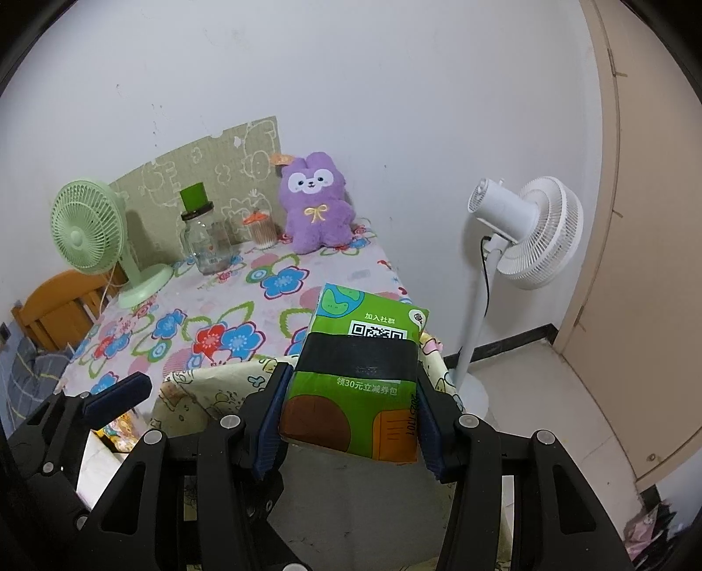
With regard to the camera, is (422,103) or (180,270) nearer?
(422,103)

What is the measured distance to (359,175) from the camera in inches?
22.75

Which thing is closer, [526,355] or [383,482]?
[383,482]

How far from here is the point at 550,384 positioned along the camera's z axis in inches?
35.31

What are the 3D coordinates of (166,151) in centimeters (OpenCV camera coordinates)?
(-43.2, -35.3, 45.8)

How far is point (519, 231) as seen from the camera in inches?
19.62

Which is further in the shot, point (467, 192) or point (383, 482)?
point (467, 192)

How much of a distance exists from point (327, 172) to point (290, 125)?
0.150m

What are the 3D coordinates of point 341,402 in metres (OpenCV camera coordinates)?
(-0.003, 0.036, 0.091)

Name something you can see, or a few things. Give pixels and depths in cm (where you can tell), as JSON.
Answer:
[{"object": "white pedestal fan", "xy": [522, 237], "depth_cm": 50.5}, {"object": "wooden chair", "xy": [57, 303]}, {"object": "green tissue pack", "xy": [360, 378], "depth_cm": 9.6}]

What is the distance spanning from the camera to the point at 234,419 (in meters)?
0.074

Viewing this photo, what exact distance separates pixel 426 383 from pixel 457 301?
811 mm

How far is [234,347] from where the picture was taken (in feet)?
1.072

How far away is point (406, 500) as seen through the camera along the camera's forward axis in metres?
0.155

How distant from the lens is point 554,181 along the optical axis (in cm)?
43.0

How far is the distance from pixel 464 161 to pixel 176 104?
2.351ft

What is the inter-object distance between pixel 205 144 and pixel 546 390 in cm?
144.2

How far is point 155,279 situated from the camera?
51.2cm
